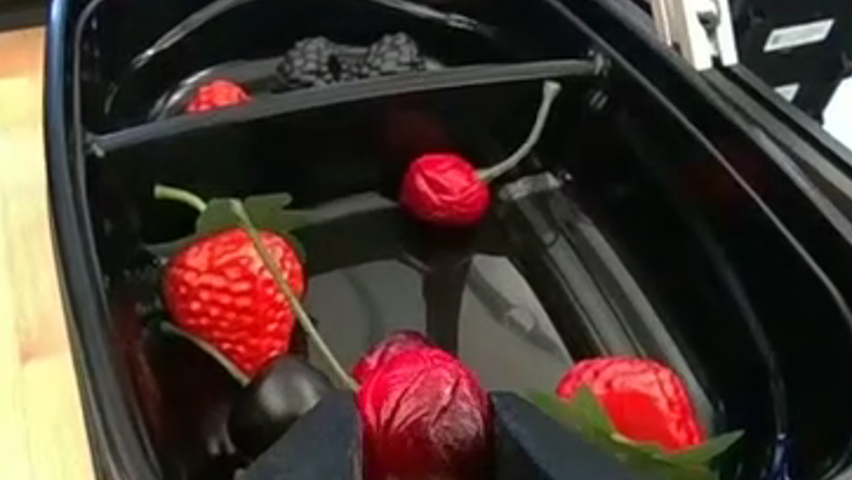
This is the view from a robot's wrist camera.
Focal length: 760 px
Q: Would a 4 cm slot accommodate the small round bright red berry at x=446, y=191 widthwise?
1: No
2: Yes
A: 2
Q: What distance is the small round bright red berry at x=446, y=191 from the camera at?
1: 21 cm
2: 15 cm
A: 1
